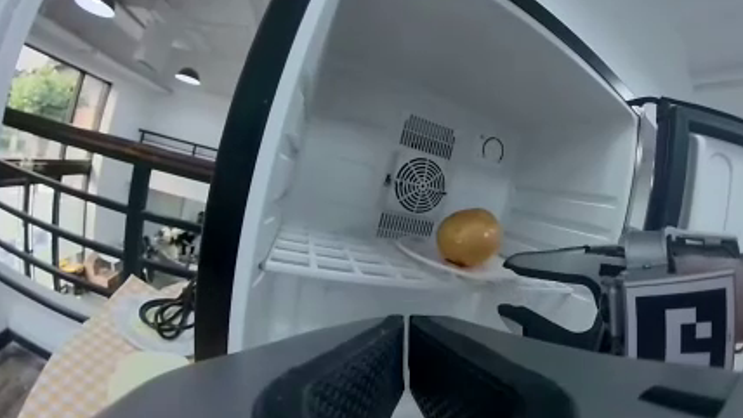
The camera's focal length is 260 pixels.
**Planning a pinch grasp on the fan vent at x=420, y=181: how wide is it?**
That'd be about 0.081 m.

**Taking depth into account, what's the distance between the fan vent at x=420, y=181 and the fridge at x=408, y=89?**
Close to 0.136 m.

